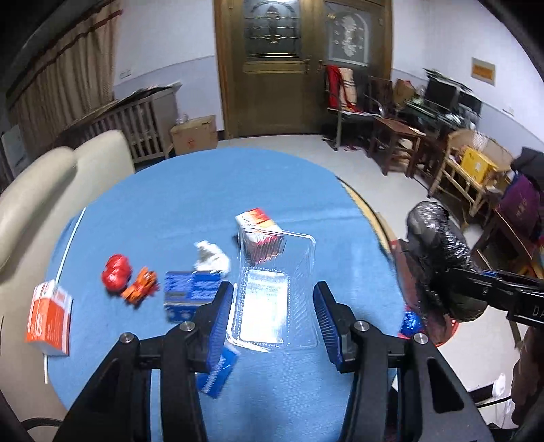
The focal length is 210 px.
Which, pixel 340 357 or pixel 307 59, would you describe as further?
pixel 307 59

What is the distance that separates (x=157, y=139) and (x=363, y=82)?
8.256 ft

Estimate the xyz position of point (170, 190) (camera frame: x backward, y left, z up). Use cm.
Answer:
(-50.4, 26.7, 11.1)

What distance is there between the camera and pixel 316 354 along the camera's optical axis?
225 millimetres

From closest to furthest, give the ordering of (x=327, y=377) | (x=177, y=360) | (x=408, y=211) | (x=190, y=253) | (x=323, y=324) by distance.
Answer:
(x=177, y=360)
(x=323, y=324)
(x=327, y=377)
(x=190, y=253)
(x=408, y=211)

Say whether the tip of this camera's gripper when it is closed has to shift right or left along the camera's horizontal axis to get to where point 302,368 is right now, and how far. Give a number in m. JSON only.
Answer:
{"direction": "right", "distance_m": 0.039}

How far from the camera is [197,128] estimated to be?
6.156ft

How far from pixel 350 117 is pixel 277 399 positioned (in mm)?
2227

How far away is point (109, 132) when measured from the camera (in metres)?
0.651

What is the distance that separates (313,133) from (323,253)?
2591 millimetres

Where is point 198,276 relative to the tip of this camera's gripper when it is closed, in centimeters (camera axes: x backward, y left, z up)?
(-13.9, 9.9, -2.5)

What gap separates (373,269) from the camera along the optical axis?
0.311 metres

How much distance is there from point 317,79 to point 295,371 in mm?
2736

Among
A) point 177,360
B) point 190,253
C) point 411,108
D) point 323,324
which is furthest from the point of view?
point 411,108

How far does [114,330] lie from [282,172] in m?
0.526

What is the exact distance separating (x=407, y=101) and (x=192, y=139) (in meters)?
2.585

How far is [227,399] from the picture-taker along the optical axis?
0.186m

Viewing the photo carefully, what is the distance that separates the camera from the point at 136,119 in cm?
147.4

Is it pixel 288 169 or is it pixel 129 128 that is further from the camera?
pixel 129 128

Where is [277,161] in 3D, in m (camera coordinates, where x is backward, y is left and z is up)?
(-0.593, -0.019, 0.211)

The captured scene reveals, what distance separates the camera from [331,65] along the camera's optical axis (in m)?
1.821

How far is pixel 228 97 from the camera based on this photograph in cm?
204.4

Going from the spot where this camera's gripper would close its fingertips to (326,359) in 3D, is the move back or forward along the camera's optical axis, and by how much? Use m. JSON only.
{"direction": "forward", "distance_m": 0.089}

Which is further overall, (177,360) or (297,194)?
(297,194)

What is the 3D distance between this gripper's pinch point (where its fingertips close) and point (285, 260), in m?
0.047

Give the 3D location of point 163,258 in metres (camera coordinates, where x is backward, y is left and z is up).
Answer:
(-0.344, 0.197, -0.047)

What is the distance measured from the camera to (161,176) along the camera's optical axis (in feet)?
1.872
